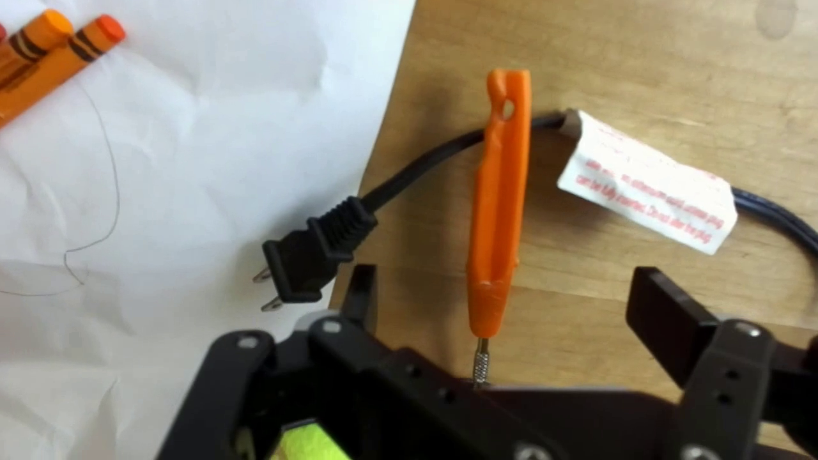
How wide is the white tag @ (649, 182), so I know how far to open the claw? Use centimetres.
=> 2.5 centimetres
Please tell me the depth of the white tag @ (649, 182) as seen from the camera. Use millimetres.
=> 154 millimetres
